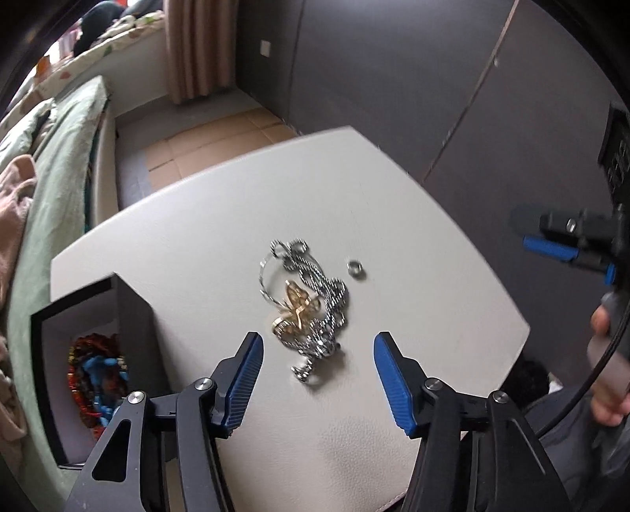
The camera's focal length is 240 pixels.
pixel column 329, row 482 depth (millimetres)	124
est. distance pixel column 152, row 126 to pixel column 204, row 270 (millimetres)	1401
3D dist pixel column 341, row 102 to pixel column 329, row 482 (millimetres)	937
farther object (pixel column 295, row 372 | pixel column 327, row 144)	pixel column 327, row 144
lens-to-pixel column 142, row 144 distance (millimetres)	868
